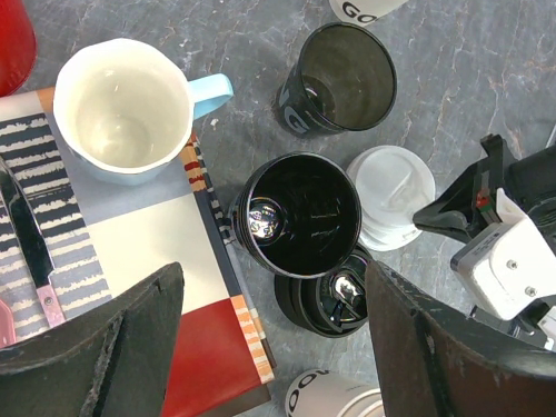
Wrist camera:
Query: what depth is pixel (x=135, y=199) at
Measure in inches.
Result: about 14.5 inches
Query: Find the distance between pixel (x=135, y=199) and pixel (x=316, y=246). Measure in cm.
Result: about 15.7 centimeters
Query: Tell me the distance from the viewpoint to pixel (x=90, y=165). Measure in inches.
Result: about 10.6 inches
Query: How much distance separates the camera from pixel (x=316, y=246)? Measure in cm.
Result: about 34.3 centimeters
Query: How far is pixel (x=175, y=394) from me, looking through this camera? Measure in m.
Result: about 0.364 meters
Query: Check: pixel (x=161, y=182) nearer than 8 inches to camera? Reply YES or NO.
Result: NO
